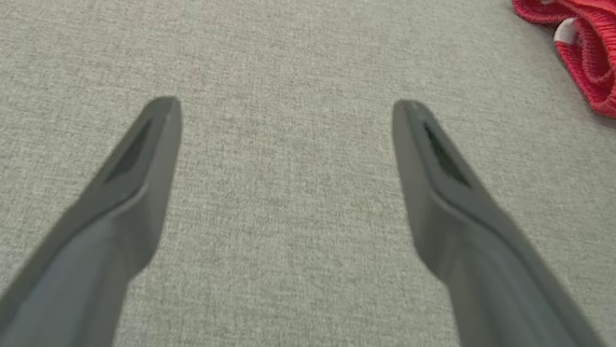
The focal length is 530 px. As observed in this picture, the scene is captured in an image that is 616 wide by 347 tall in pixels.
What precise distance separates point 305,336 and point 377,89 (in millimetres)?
130

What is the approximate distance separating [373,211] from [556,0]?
0.744ft

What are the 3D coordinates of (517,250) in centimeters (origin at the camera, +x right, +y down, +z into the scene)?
(2.9, 1.0, 7.6)

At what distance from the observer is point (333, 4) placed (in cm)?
30.8

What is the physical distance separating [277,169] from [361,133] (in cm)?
4.8

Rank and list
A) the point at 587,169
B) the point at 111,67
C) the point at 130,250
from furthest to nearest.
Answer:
1. the point at 587,169
2. the point at 111,67
3. the point at 130,250

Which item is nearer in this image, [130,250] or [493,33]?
[130,250]

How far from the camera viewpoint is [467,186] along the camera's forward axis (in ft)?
0.284

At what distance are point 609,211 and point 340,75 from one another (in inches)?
5.51

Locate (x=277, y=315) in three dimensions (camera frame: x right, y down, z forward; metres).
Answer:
(-0.010, 0.047, 0.186)

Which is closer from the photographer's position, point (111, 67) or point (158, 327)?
point (158, 327)

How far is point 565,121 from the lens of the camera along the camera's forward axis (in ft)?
0.960

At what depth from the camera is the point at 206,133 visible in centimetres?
22.0

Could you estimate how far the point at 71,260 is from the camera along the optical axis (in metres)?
0.070

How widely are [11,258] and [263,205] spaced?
0.292ft

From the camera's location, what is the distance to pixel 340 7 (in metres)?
0.309

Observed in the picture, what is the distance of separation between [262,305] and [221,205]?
0.040 m

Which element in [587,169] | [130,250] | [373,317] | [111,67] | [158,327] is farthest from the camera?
[587,169]

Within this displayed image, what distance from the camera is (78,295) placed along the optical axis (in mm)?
68

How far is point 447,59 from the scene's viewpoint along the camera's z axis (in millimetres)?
300

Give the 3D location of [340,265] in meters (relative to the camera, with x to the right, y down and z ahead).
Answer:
(0.012, 0.033, 0.203)

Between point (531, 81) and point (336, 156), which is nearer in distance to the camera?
point (336, 156)

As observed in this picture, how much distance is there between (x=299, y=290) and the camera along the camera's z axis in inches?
7.61
